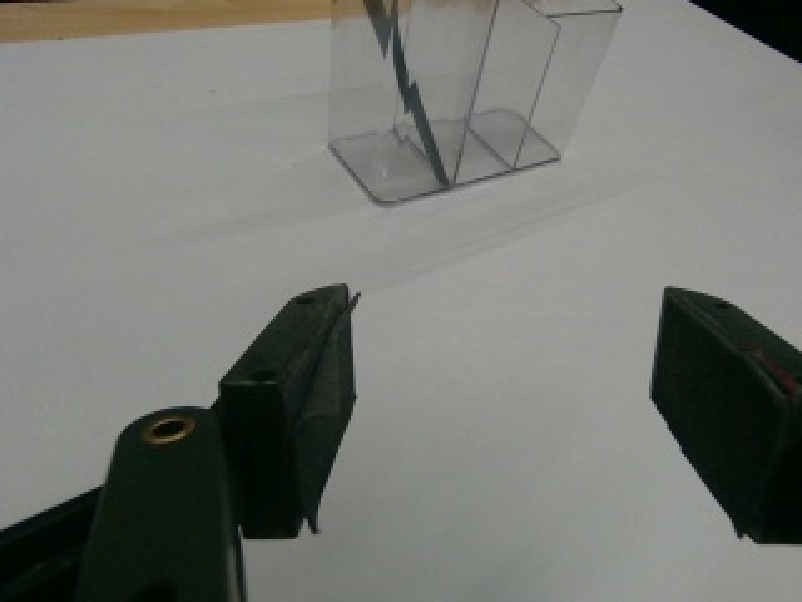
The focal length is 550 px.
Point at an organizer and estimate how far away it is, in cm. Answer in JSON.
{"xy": [464, 73], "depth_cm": 23.0}
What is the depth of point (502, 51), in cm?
23.3
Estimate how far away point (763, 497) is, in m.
0.072
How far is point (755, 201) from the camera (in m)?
0.341
